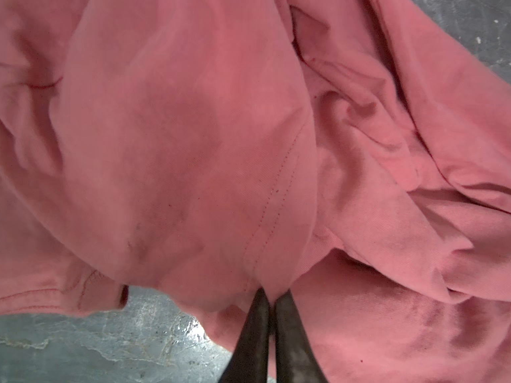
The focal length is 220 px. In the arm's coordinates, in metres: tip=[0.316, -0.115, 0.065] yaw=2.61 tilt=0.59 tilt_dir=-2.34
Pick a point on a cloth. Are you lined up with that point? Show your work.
Cloth: at (243, 138)
Going straight down, the gripper lands at: (271, 305)
Gap right in the picture ≈ -0.013 m
Gap up in the picture ≈ 0.070 m
Picture right, in the arm's axes = (cos(yaw), sin(yaw)) = (cos(2.61), sin(2.61)) = (-0.862, 0.507)
Picture up, in the arm's axes = (-sin(yaw), cos(yaw)) = (-0.507, -0.862)
Move = gap right × picture right + gap up × picture up = -0.013 × (-0.862, 0.507) + 0.070 × (-0.507, -0.862) = (-0.024, -0.067) m
Target = tip + move = (0.316, -0.115) + (-0.024, -0.067) = (0.292, -0.182) m
Length of the move = √((-0.024)² + (-0.067)²) = 0.071 m
Lined up (within 0.02 m)? 0.071 ≥ 0.02, so no
